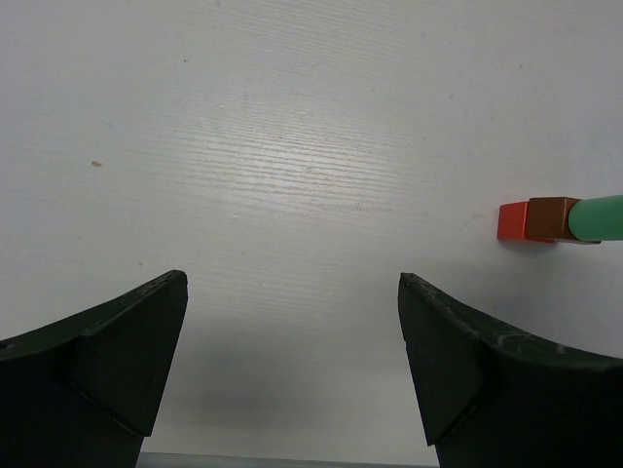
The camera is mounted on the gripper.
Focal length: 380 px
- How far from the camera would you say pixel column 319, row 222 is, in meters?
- Pixel column 319, row 222 sits about 0.300 meters away.
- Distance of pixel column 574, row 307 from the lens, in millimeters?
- I'd estimate 329 millimeters.
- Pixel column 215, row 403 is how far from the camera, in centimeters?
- It's roughly 28.9 centimeters from the lens.
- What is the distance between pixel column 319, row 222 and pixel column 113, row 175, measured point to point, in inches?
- Somewhere around 6.2 inches.
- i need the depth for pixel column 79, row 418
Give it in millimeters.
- Looks like 80 millimeters.
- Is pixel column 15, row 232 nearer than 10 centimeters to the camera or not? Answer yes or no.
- no
